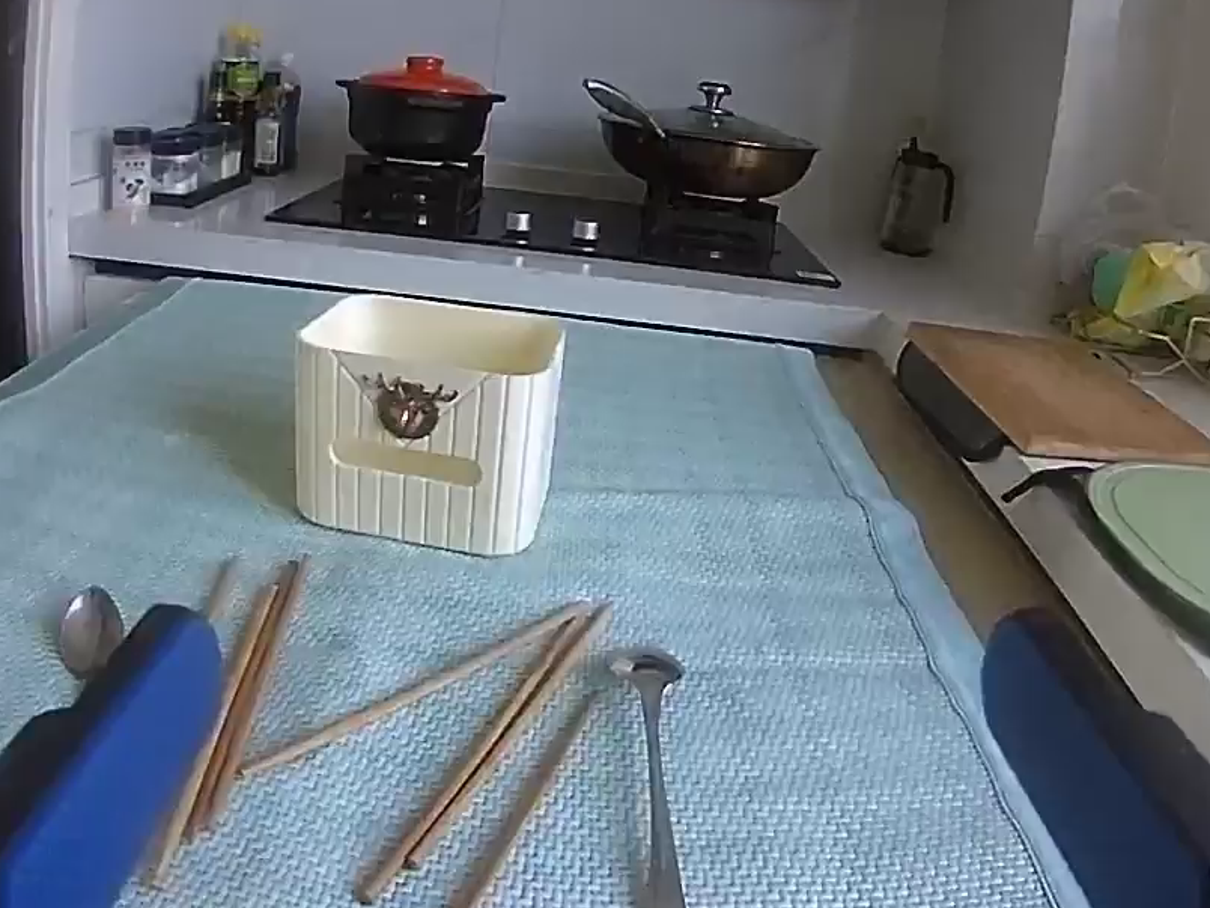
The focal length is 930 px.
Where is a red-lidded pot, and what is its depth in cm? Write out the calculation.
Pixel: (425, 112)
Edge pixels: (348, 107), (491, 107)
Size in the image = 491 - 348 = 143 px
Physical size ≈ 21.0 cm
Depth = focal length · physical size / size in the image = 930 · 21.0 / 143 = 136.6 cm
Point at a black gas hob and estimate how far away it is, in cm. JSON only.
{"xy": [383, 195], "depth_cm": 129.1}
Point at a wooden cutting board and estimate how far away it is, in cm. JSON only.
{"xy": [1043, 390], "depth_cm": 79.0}
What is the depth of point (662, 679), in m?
0.463
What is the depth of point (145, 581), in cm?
49.4
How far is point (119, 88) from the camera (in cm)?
114.9
